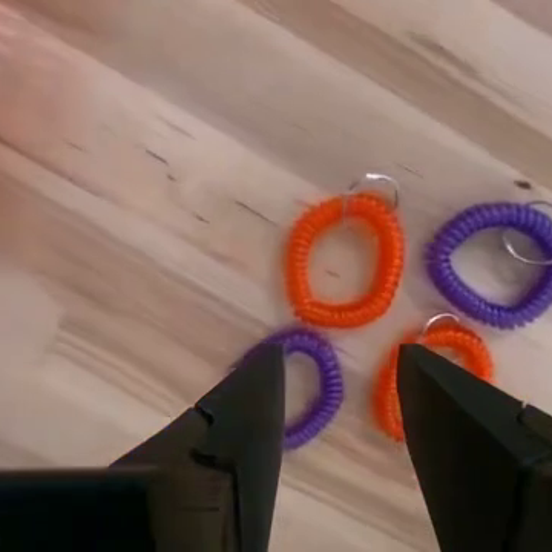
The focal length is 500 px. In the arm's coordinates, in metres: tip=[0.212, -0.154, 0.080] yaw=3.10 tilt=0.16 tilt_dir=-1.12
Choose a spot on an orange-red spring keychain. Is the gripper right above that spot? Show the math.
Orange-red spring keychain: at (362, 206)
Spot straight below the gripper: (343, 273)
Offset right in the image: about 0.007 m
Offset up in the image: about 0.027 m
Image right, in the arm's axes = (cos(yaw), sin(yaw)) = (cos(3.10), sin(3.10)) = (-0.999, 0.042)
Image up, in the arm's axes = (-sin(yaw), cos(yaw)) = (-0.042, -0.999)
Move = offset right * image right + offset up * image up = 0.007 * (-0.999, 0.042) + 0.027 * (-0.042, -0.999) = (-0.008, -0.027) m
Target = tip + move = (0.212, -0.154) + (-0.008, -0.027) = (0.204, -0.181) m
Distance to move = sqrt((-0.008)^2 + (-0.027)^2) = 0.028 m
Lined up (within 0.02 m)? 0.028 >= 0.02, so no
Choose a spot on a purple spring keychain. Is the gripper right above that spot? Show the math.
Purple spring keychain: at (519, 216)
Spot straight below the gripper: (343, 273)
Offset right in the image: about 0.066 m
Offset up in the image: about 0.025 m
Image right, in the arm's axes = (cos(yaw), sin(yaw)) = (cos(3.10), sin(3.10)) = (-0.999, 0.042)
Image up, in the arm's axes = (-sin(yaw), cos(yaw)) = (-0.042, -0.999)
Move = offset right * image right + offset up * image up = 0.066 * (-0.999, 0.042) + 0.025 * (-0.042, -0.999) = (-0.067, -0.022) m
Target = tip + move = (0.212, -0.154) + (-0.067, -0.022) = (0.145, -0.176) m
Distance to move = sqrt((-0.067)^2 + (-0.022)^2) = 0.071 m
Lined up (within 0.02 m)? 0.071 >= 0.02, so no
